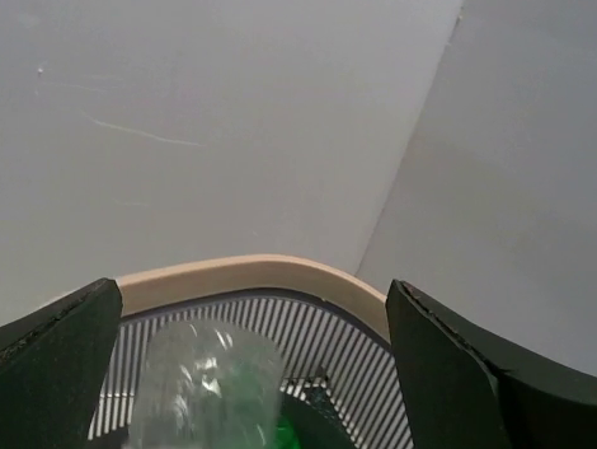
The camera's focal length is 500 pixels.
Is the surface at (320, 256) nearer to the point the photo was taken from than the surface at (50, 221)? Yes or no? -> No.
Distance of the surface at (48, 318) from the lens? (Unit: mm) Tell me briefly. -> The camera is 106 millimeters from the surface at (48, 318).
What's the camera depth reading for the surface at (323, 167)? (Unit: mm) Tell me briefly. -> 603 millimeters, roughly.
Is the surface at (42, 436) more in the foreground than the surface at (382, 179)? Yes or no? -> Yes.
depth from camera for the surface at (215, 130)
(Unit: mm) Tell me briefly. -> The camera is 526 millimeters from the surface at (215, 130).
